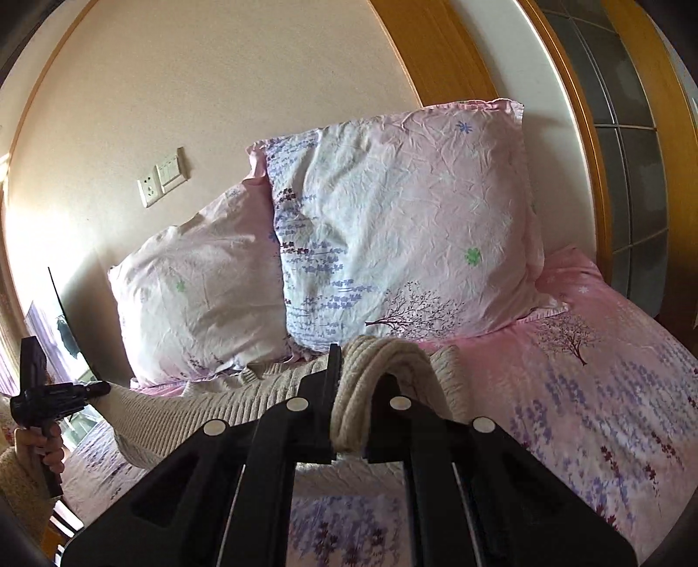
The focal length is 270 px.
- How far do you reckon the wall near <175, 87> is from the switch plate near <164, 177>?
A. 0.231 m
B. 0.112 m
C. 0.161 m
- A.
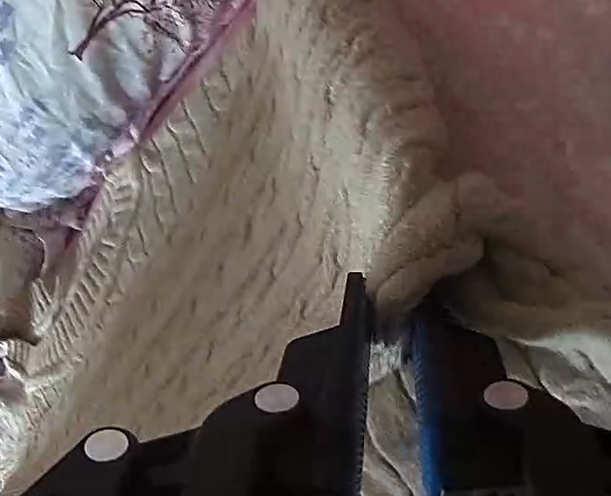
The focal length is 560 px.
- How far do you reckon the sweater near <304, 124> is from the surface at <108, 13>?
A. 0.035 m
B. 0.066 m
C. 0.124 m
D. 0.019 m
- C.
